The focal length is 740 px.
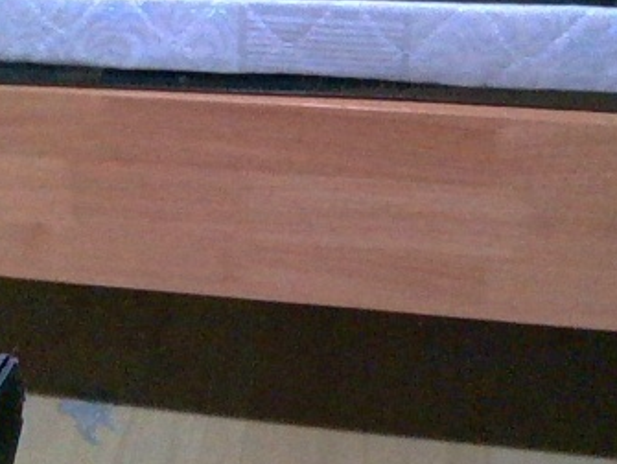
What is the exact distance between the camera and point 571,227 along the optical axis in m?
0.525

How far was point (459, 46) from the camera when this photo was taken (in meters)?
0.491

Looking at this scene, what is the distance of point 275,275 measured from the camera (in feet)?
1.865

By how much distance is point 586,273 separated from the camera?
1.781 feet

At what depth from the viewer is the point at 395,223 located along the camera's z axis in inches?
21.17

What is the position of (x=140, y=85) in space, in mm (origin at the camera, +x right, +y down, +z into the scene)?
(-122, -107, 526)

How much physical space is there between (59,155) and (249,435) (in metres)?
0.409

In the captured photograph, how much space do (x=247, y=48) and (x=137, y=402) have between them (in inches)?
19.84

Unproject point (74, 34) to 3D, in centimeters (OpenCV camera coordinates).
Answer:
(-16.6, -14.1, 51.0)

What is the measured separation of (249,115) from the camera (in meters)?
0.507

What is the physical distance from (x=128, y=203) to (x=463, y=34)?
0.271 meters

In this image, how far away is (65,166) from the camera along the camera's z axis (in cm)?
54.2

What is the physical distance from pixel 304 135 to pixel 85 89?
166mm

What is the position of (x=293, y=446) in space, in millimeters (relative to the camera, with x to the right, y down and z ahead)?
(-17, 232, 795)

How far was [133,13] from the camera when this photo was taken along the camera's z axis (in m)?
0.500

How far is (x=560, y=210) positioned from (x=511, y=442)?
379 millimetres

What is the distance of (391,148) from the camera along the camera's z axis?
0.508 metres

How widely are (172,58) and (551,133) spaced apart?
0.865 feet
